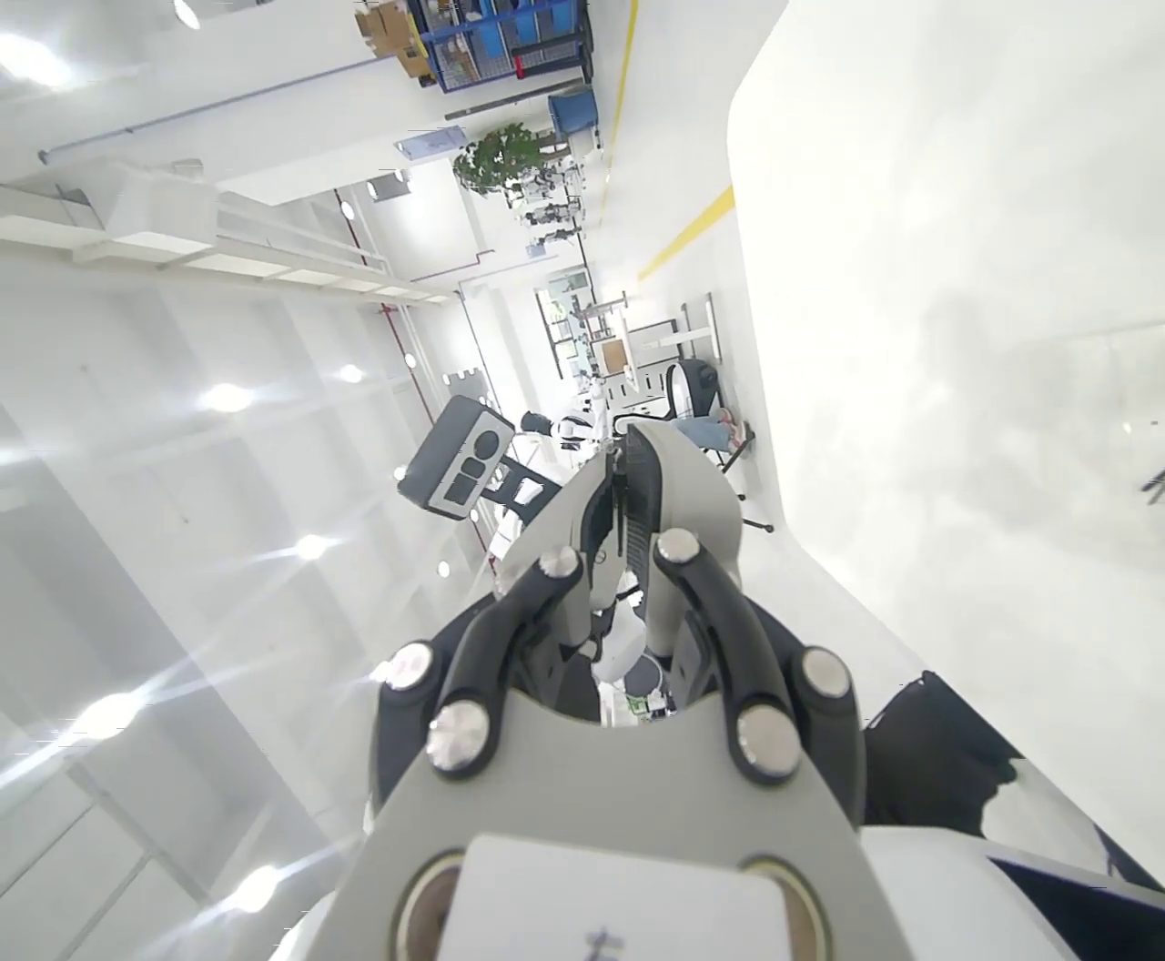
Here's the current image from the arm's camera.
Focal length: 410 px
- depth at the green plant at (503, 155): 4666 mm
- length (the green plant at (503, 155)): 1040 mm
